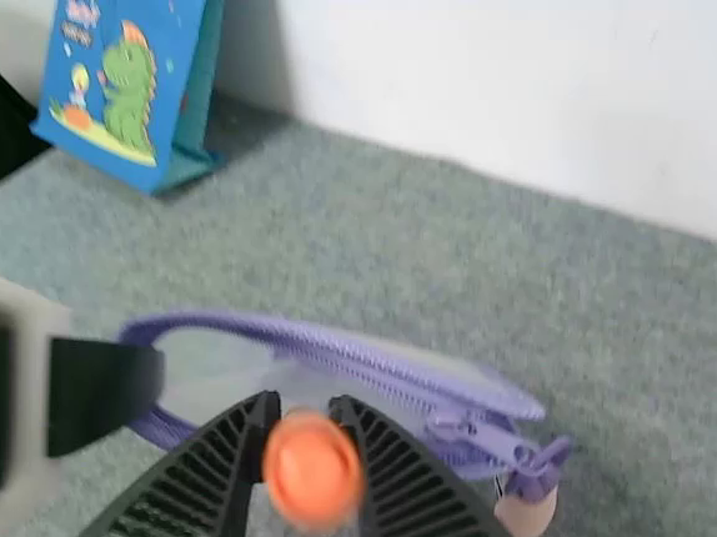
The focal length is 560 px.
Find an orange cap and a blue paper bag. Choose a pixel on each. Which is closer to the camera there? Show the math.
Orange cap: pixel (310, 471), depth ≈ 10.2 cm
Blue paper bag: pixel (129, 88), depth ≈ 49.6 cm
Depths: 10.2 < 49.6
Closer to the camera: orange cap
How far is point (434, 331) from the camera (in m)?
0.37
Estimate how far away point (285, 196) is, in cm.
48.5
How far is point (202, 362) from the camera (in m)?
0.38
